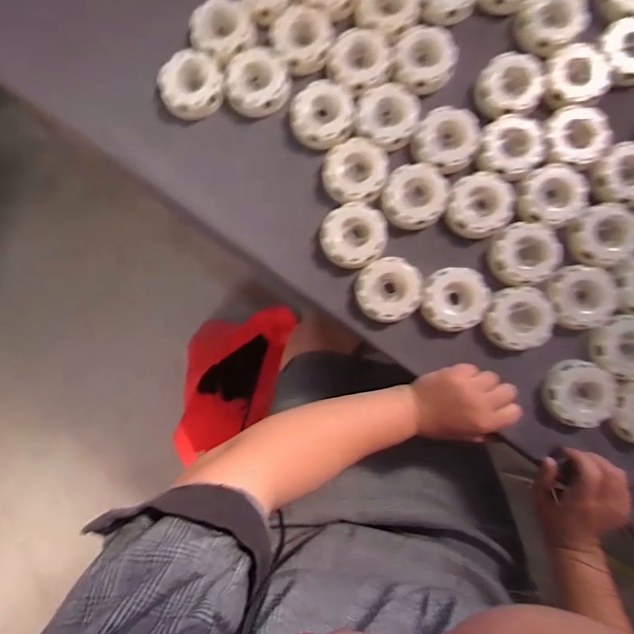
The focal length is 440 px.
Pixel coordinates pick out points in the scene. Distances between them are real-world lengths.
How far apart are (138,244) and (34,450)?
621 millimetres

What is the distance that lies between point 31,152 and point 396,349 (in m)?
1.231

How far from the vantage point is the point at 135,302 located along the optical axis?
1.213 m

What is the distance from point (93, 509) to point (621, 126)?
140.0 centimetres

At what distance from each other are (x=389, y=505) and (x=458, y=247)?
31.4 cm

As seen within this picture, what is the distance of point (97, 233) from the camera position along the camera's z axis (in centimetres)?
114.4

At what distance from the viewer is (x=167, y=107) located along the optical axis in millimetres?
478

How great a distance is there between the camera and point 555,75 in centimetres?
48.1

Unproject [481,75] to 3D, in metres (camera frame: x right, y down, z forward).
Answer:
(0.181, -0.266, 0.482)

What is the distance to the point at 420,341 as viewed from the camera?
1.566ft

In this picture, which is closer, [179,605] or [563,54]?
[179,605]

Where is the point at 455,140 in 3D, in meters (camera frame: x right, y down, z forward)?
(0.147, -0.187, 0.464)

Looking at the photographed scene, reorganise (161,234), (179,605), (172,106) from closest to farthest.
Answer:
1. (179,605)
2. (172,106)
3. (161,234)

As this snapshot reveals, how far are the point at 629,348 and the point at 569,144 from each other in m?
0.231

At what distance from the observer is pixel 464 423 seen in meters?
0.437

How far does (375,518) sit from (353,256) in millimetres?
308

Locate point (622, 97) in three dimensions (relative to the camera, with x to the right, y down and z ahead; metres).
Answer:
(0.384, -0.276, 0.551)

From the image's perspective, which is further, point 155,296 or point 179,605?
point 155,296

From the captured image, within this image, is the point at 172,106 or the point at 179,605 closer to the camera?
the point at 179,605

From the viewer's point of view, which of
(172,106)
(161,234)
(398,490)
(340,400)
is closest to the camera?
(340,400)

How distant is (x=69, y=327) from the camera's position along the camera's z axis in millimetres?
1193

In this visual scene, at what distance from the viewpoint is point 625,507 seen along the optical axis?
0.424 meters

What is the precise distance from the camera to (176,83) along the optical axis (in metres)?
0.470
